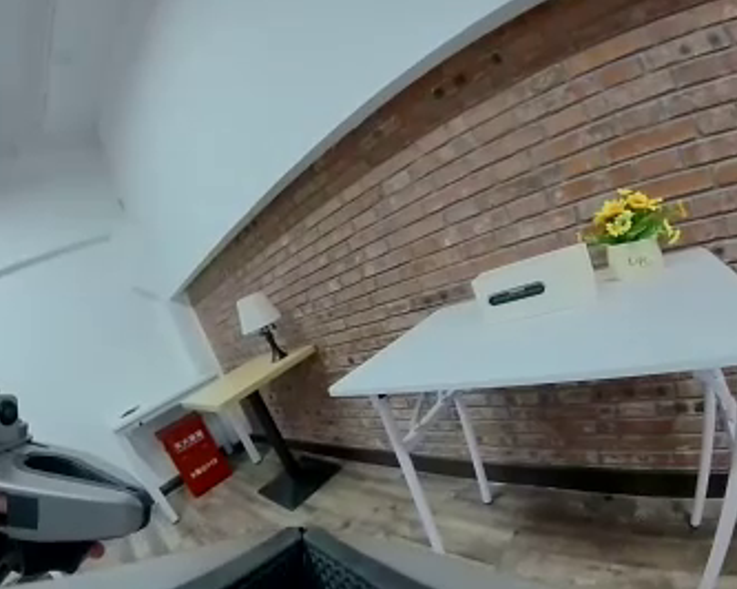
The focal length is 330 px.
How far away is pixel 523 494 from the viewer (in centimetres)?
106.3

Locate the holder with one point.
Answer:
(538,284)

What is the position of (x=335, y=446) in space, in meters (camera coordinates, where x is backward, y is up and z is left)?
(-1.805, -0.873, 0.176)

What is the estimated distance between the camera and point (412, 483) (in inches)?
32.08

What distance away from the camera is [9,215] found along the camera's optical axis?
1.715 metres

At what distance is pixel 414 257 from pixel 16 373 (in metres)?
2.569

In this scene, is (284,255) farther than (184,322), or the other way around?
(184,322)

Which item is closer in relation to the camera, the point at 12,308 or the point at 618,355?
the point at 618,355

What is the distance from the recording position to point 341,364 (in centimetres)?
158.5

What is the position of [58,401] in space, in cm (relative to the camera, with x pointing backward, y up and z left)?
(-162.5, -63.2, 210.7)

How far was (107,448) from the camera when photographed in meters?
1.750

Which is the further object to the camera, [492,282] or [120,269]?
[120,269]

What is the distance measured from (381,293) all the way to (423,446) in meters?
0.698

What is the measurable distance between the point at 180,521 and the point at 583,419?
2.232m

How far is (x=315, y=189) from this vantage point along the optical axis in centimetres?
137.9

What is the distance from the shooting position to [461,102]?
962mm

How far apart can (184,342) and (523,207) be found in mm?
2466

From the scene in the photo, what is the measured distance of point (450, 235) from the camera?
1102mm
